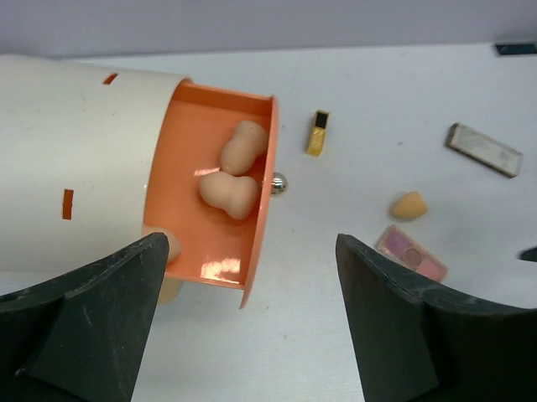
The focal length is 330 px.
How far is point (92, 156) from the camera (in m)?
0.239
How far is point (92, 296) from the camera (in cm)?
8.7
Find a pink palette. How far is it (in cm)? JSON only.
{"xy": [396, 243], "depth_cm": 50.3}
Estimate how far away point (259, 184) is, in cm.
29.9
